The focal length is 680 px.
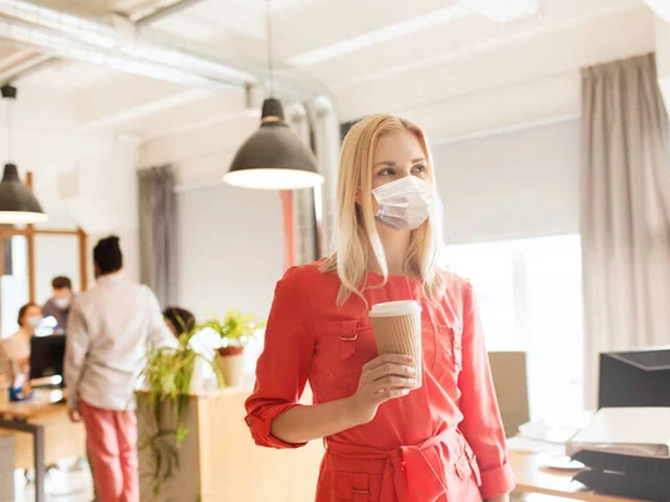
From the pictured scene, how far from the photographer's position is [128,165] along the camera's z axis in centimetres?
818

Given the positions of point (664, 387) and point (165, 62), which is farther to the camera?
point (165, 62)

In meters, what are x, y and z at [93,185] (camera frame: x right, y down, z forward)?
(-2.76, -0.75, 7.84)

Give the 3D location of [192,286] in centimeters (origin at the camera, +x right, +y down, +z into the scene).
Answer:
(-161, 41, 776)

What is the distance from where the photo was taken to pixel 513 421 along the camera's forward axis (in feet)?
9.58

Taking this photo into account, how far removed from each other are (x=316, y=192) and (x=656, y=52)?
10.1 feet

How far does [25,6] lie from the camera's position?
406 centimetres

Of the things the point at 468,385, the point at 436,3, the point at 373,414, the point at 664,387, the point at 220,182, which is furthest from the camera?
the point at 220,182

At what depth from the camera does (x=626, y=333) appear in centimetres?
454

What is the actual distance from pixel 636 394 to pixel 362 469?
1.37 m

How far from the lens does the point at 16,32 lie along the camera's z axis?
4.12 metres

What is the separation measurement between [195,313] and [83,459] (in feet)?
6.80

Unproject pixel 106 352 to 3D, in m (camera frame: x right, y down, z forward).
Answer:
(-1.35, 0.60, 4.04)

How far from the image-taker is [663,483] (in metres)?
1.73

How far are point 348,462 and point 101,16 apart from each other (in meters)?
4.02

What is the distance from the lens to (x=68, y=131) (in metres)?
7.43

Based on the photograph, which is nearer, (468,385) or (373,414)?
(373,414)

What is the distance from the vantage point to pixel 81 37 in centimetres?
439

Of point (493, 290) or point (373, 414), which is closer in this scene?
point (373, 414)

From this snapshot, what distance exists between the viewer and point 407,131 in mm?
1437

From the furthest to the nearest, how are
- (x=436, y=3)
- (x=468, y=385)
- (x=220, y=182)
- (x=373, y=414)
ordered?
(x=220, y=182) → (x=436, y=3) → (x=468, y=385) → (x=373, y=414)

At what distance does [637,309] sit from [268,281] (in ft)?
12.0

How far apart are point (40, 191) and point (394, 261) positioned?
7.53 meters
